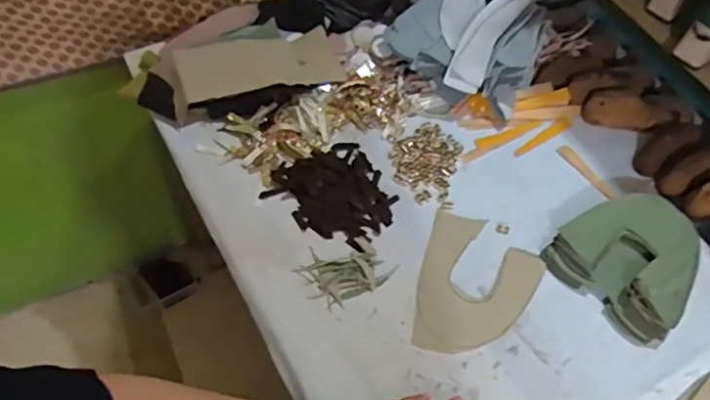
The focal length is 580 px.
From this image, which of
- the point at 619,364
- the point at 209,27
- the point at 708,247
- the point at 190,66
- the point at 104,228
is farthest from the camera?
the point at 104,228

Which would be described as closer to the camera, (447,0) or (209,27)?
(447,0)

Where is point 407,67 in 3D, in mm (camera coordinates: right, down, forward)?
(87, -218, 952)

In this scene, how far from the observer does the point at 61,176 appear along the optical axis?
128.9 centimetres

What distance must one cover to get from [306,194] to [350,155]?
4.05 inches

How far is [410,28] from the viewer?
0.937m

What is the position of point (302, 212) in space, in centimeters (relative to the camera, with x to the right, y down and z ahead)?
(-7.0, 1.7, 79.4)

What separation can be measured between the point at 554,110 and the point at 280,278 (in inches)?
19.95

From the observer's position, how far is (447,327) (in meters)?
0.712

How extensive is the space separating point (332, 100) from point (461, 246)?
31.6 cm

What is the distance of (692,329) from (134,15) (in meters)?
1.013

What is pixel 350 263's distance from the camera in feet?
2.469

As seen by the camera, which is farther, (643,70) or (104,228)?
(104,228)

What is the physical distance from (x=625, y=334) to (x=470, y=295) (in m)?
0.196

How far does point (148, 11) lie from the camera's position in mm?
1050

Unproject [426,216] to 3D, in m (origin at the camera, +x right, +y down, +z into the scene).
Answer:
(0.101, 0.023, 0.808)

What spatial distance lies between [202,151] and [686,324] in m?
0.693

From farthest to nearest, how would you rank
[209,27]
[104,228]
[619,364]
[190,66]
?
1. [104,228]
2. [209,27]
3. [190,66]
4. [619,364]

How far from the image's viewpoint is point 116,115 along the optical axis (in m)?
1.183

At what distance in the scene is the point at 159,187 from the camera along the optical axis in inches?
57.55

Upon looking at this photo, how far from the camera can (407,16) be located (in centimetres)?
93.3

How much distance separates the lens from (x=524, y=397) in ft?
2.190

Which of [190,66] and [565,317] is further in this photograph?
[190,66]
